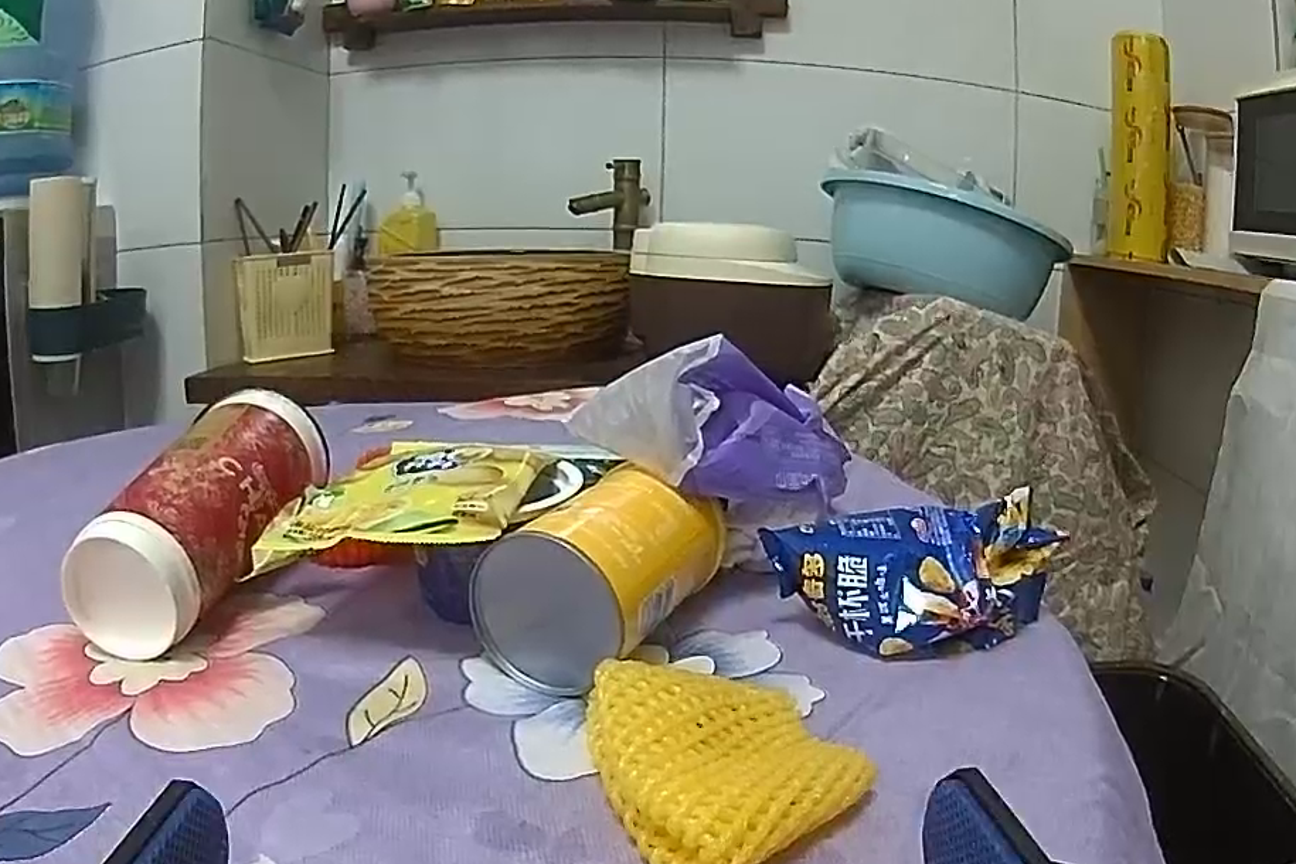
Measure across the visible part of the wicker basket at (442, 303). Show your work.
Real span ≈ 13.5 cm
Opposite edges: (497, 252), (498, 361)
Span in the image = sqrt((498 - 497)^2 + (361 - 252)^2) = 109 px
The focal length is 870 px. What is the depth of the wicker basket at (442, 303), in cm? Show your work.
Distance from the camera = focal length * real span / span in the image = 870 * 13.5 / 109 = 107.8 cm
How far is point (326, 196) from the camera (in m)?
1.412
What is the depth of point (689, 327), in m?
0.945
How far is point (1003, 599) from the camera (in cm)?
35.4
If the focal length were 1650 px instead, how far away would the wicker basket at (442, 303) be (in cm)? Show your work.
Distance from the camera = focal length * real span / span in the image = 1650 * 13.5 / 109 = 204.4 cm
